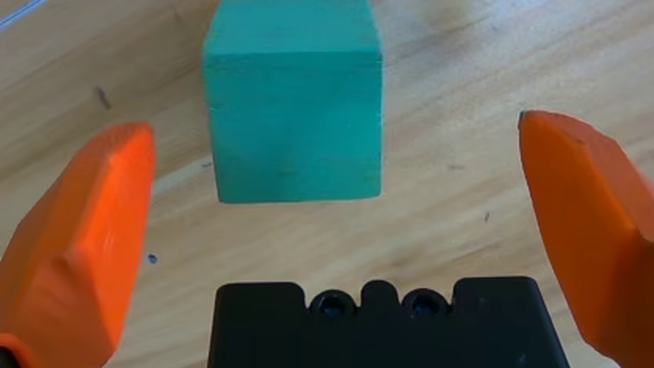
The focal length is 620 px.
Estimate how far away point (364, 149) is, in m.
0.145
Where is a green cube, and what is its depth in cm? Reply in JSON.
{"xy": [292, 61], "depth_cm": 13.5}
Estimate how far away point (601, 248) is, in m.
0.103
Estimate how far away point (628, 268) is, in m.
0.097
